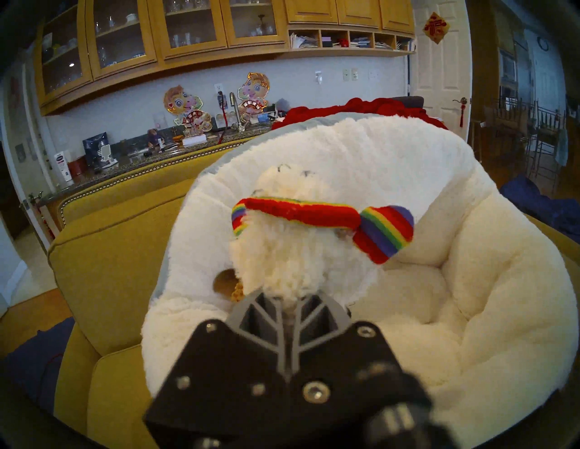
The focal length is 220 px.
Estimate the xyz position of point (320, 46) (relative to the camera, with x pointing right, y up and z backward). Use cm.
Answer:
(23.2, 134.5, -149.2)

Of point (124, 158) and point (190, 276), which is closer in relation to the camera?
point (190, 276)

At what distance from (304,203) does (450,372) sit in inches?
10.78

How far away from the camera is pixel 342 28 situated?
145.8 centimetres

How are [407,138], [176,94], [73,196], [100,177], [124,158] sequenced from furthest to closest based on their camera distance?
1. [176,94]
2. [124,158]
3. [100,177]
4. [73,196]
5. [407,138]

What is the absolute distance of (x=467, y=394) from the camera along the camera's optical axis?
0.125m

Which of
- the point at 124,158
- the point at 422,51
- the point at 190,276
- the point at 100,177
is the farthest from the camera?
the point at 422,51

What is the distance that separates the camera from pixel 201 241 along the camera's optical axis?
219 mm

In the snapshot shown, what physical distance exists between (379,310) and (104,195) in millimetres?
725

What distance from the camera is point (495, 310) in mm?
203

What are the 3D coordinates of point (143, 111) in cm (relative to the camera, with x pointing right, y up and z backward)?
(-107.8, 84.1, -144.1)

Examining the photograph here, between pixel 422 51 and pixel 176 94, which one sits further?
pixel 422 51

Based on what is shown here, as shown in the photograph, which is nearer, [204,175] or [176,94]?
[204,175]

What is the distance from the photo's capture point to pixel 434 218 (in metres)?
0.320

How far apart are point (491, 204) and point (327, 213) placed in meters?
0.319

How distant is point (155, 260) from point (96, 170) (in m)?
1.240

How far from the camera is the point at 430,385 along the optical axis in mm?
202

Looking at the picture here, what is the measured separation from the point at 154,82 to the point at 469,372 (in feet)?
6.709

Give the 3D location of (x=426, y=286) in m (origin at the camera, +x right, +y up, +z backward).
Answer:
(0.212, -0.095, -0.324)

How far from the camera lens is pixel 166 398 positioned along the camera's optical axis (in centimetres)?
4.9

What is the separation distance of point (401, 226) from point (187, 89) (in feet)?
6.302

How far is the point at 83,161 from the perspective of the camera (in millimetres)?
1296

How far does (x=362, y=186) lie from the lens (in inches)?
9.84
